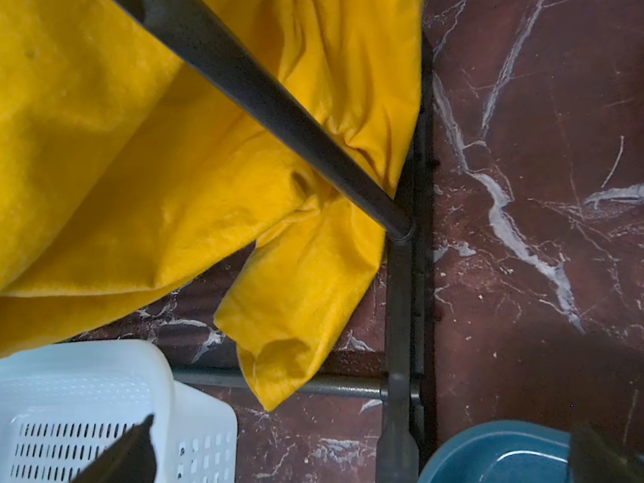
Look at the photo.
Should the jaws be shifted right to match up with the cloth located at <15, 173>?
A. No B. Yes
A

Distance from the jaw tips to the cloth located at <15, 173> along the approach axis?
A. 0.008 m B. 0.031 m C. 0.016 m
B

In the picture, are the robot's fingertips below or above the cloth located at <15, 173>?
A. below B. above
A

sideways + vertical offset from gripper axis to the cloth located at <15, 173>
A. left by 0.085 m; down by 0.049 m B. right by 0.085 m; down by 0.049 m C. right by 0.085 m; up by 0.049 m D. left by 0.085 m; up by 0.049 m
D

